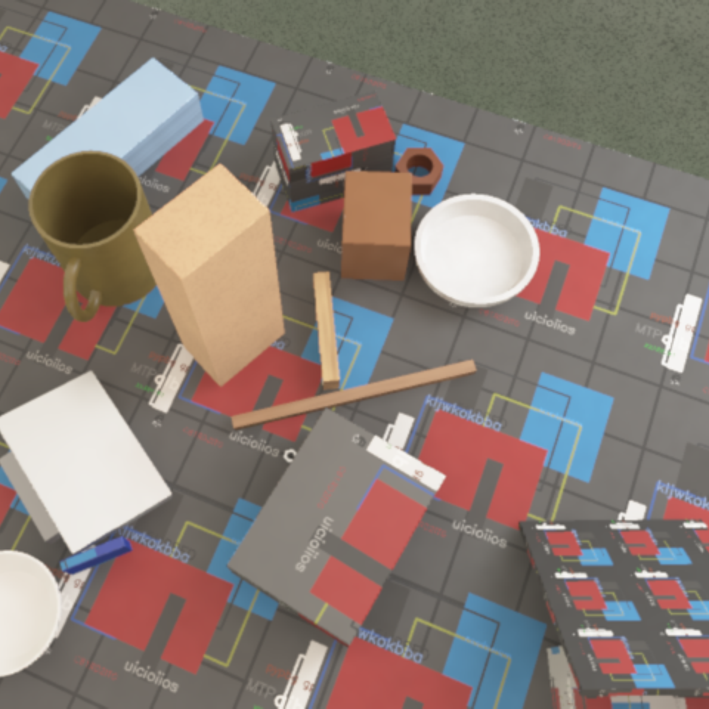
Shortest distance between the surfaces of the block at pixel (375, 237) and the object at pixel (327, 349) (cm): 1.2
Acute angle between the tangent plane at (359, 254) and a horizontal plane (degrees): 90
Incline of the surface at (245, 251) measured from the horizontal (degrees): 90
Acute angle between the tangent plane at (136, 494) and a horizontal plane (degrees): 14
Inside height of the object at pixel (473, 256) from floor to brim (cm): 1.9
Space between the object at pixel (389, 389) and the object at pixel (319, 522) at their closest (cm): 1.4
